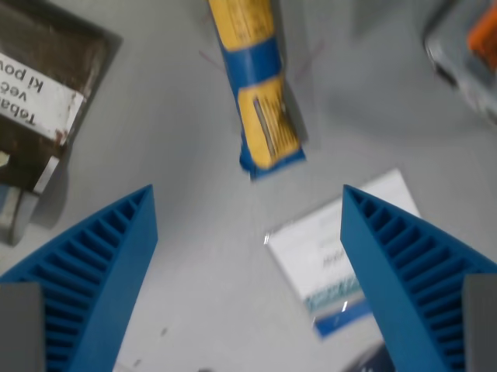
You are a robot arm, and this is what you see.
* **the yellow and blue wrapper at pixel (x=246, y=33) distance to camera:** 9.9 inches
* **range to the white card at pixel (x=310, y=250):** 13.4 inches
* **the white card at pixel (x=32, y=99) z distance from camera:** 11.6 inches
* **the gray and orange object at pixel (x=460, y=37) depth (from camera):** 10.6 inches
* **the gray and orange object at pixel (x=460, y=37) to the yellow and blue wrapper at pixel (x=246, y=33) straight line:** 4.8 inches
